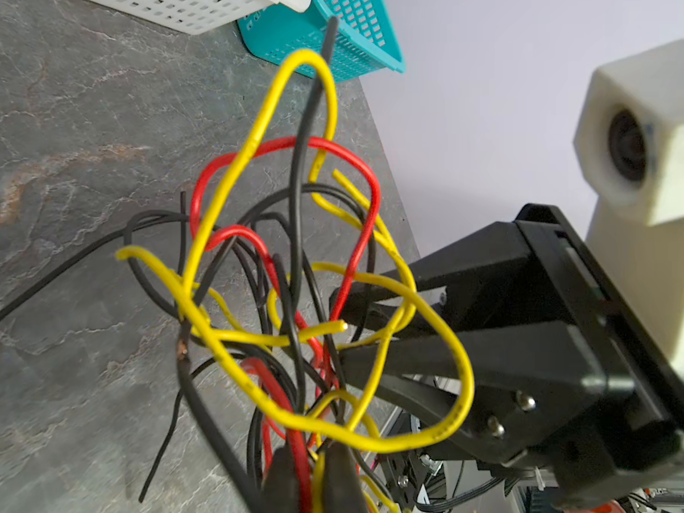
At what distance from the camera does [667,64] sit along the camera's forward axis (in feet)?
0.314

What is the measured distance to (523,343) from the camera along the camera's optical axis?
0.426 ft

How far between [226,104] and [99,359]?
24.2 cm

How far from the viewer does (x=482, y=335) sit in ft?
0.437

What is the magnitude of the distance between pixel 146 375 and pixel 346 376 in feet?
0.471

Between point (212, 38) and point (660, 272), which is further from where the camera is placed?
point (212, 38)

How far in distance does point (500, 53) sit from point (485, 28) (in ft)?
0.153

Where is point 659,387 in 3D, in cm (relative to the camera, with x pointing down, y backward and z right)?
(3.7, -12.7, 9.4)

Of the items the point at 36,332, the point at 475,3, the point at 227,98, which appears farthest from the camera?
the point at 475,3

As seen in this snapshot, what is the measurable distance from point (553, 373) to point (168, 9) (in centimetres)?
31.8

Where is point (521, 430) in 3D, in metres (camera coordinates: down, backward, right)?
(0.057, -0.144, 0.062)

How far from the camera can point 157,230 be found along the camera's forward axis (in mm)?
251

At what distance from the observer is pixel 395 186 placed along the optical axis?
28.05 inches

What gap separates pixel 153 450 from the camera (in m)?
0.210

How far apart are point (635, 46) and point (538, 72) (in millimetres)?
121

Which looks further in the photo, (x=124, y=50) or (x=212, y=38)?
(x=212, y=38)

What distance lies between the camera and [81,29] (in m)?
0.239

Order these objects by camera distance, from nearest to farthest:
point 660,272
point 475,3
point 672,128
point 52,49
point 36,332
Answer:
point 672,128 < point 660,272 < point 36,332 < point 52,49 < point 475,3

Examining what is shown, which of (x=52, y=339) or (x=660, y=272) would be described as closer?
(x=660, y=272)

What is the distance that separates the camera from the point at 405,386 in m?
0.149

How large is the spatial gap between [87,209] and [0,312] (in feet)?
0.232

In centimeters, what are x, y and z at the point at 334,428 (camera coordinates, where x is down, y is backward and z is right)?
(3.7, -9.0, -0.2)

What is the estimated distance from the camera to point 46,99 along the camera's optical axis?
208mm
